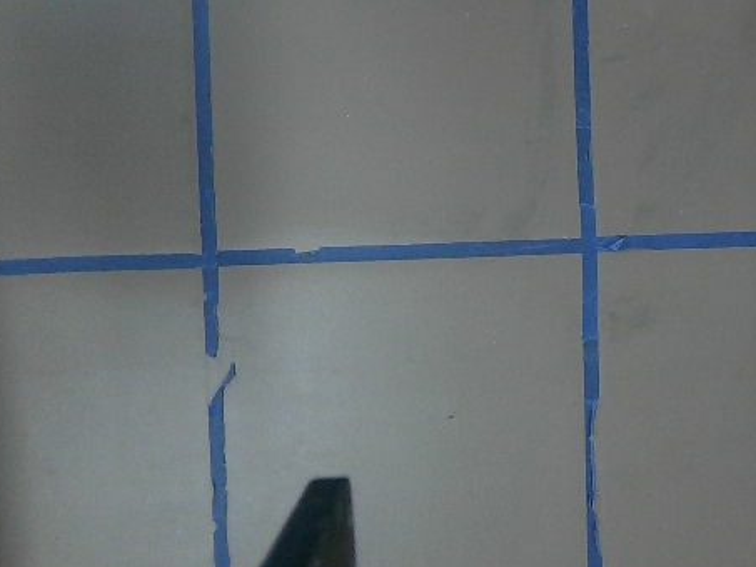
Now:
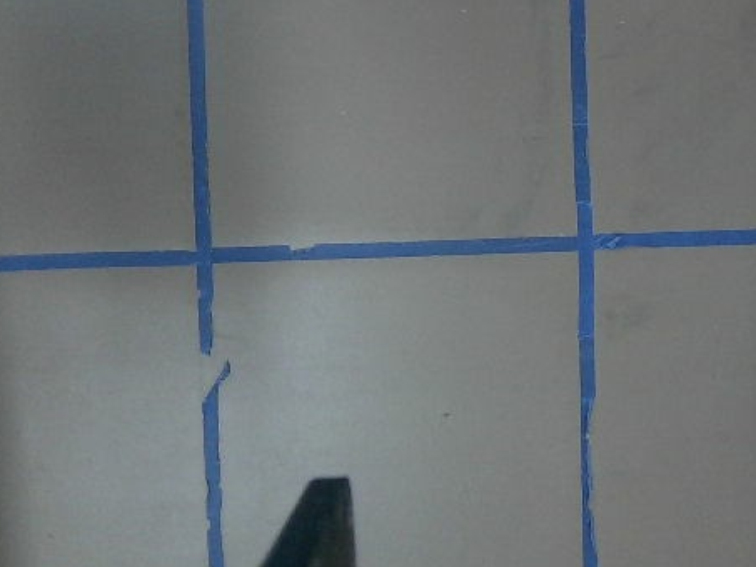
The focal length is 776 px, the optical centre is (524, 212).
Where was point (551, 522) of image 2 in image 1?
[556, 524]
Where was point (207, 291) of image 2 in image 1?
[213, 294]
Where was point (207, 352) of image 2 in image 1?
[213, 355]
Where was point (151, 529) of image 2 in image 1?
[157, 531]
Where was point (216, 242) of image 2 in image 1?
[221, 245]
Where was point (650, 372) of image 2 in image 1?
[654, 374]
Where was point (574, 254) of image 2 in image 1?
[578, 256]
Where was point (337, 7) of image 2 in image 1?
[342, 11]
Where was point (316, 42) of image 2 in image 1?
[320, 46]
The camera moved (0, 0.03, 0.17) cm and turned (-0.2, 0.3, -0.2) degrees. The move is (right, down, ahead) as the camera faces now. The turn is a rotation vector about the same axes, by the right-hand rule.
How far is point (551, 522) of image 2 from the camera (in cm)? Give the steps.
In image 1: (556, 524)
Lens distortion: small
Without the rotation = (556, 524) rotated by (0.2, -0.3, 0.2) degrees = (551, 521)
Parallax in y = 521 - 522 = -1 px, too small to triangulate
Depth ≈ 50.7 cm
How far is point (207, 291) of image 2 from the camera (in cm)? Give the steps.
In image 1: (213, 294)
Lens distortion: small
Without the rotation = (213, 294) rotated by (0.2, -0.3, 0.2) degrees = (208, 290)
Parallax in x = 208 - 207 = 1 px, too small to triangulate
Depth ≈ 49.3 cm
